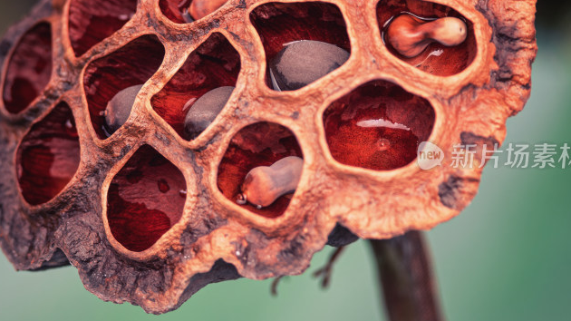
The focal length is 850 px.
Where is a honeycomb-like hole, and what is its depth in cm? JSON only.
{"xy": [378, 126], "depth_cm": 13.2}
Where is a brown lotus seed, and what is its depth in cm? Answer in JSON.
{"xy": [423, 34], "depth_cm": 12.9}
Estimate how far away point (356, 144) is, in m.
0.13
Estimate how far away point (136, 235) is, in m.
0.14
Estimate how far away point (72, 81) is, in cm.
14.8
